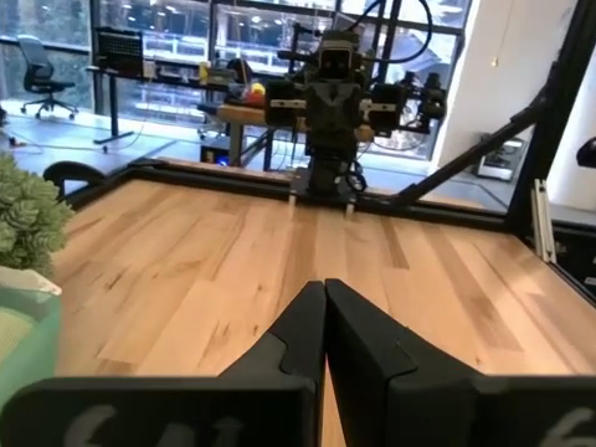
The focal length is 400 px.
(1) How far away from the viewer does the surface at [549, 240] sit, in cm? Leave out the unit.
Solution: 67.1
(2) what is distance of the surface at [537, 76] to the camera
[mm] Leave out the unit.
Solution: 4382
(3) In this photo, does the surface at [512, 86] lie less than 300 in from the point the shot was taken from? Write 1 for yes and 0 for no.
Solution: 1
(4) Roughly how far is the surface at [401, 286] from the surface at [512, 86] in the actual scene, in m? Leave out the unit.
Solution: 4.742
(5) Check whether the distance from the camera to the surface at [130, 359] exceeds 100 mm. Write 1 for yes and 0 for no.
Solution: 1
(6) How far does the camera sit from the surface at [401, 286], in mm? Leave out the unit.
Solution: 511
